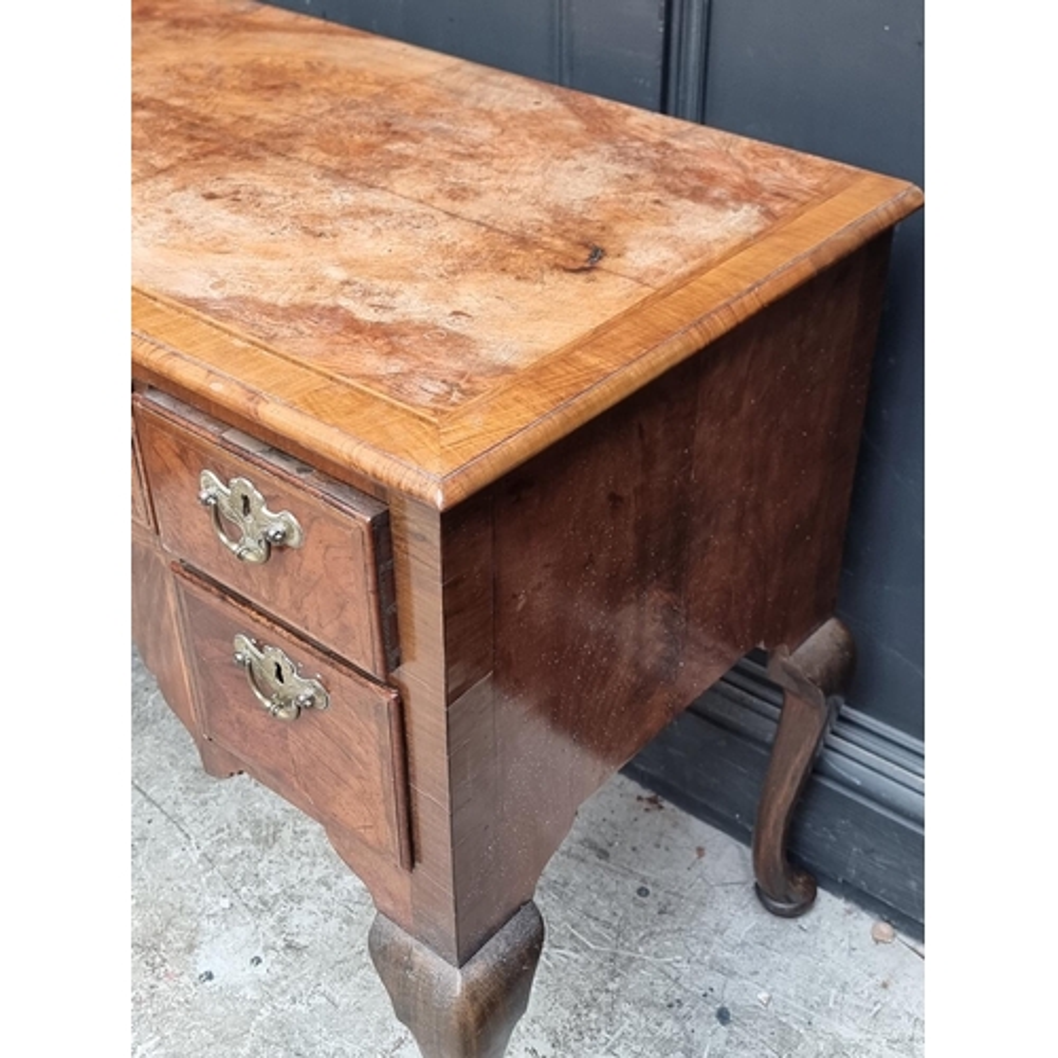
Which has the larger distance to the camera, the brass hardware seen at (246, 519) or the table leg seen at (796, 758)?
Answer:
The table leg
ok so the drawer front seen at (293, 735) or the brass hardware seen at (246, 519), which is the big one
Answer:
The drawer front
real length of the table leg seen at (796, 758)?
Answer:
0.27 metres
